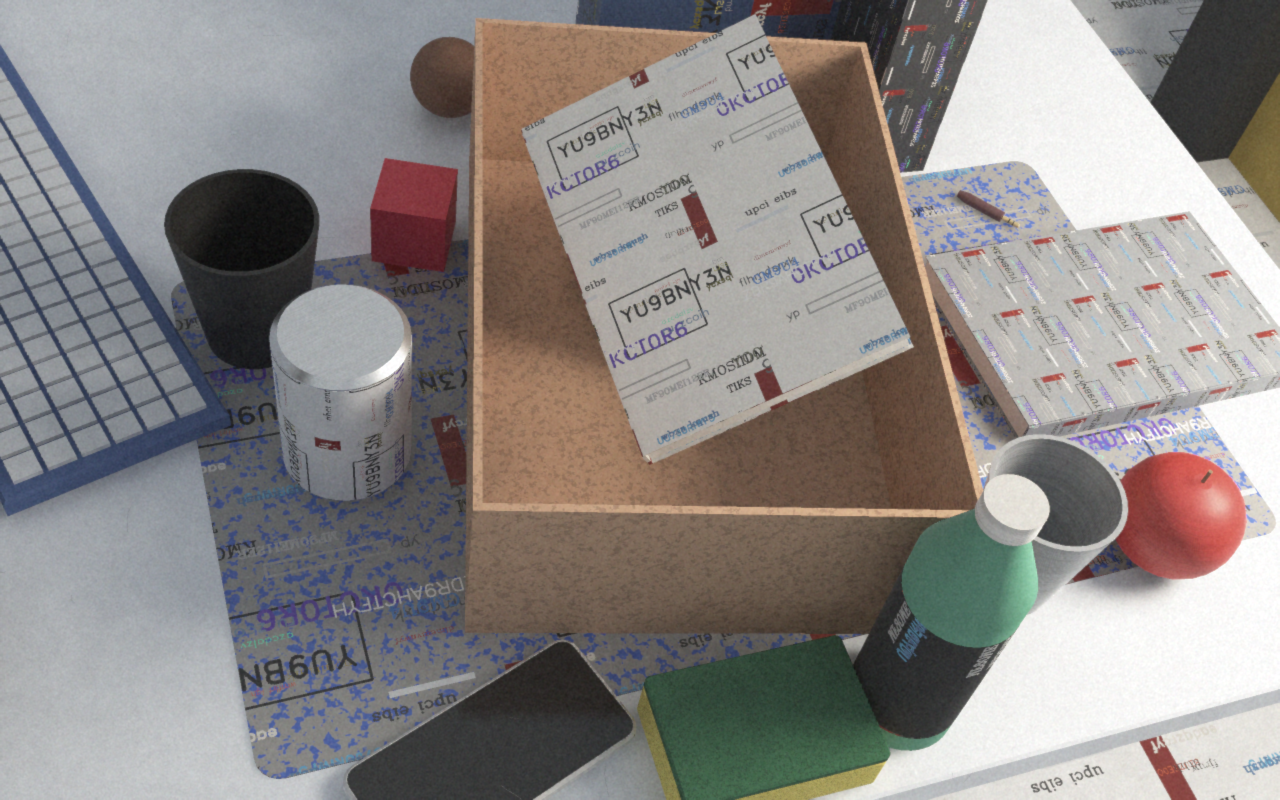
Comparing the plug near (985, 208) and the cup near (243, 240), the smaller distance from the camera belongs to the cup.
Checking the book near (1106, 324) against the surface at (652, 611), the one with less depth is the surface at (652, 611).
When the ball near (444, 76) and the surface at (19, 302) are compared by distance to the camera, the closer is the surface at (19, 302).
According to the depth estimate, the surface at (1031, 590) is 664 mm from the camera.
